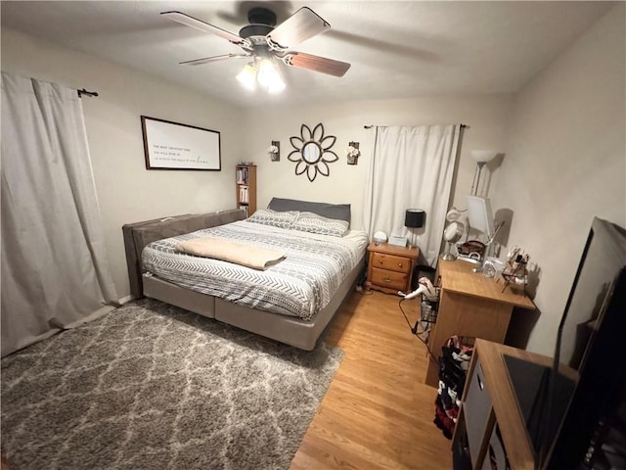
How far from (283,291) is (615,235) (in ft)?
5.33

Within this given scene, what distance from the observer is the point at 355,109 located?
10.8 ft

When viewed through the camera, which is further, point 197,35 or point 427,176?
point 427,176

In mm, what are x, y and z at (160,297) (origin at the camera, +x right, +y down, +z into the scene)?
(-1496, 611, 2467)

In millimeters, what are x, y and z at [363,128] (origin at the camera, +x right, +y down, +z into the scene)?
(666, -1403, 3314)

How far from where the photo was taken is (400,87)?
266 cm

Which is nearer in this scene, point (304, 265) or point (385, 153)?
point (304, 265)

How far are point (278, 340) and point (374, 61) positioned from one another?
2377mm

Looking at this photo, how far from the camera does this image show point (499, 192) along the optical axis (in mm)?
2709

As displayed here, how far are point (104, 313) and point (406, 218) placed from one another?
132 inches

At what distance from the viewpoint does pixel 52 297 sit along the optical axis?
2055mm

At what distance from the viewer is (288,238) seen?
2.95 m

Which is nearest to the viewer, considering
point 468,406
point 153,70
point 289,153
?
point 468,406

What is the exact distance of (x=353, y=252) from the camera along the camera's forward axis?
2.80 metres

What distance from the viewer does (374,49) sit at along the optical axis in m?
1.85

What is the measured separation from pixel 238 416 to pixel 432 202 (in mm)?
2928

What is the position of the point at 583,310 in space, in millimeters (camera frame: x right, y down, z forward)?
(818, 229, 758)

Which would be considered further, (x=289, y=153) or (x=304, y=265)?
(x=289, y=153)

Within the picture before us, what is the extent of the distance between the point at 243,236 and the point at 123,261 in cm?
123

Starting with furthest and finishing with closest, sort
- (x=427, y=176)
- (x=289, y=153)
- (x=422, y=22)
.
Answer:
(x=289, y=153) → (x=427, y=176) → (x=422, y=22)

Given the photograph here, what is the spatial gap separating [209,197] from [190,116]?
1.06m

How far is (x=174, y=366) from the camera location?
71.7 inches

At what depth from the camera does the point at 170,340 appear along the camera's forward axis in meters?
2.09
